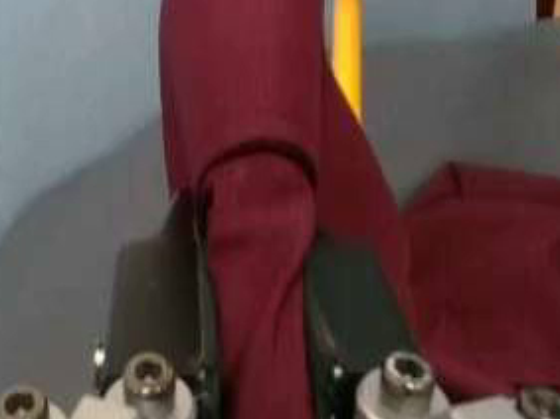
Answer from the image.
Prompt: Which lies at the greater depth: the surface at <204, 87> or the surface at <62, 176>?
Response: The surface at <62, 176>.

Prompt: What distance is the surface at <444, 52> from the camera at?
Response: 63.4 cm.

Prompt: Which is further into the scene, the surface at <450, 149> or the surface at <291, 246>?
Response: The surface at <450, 149>.

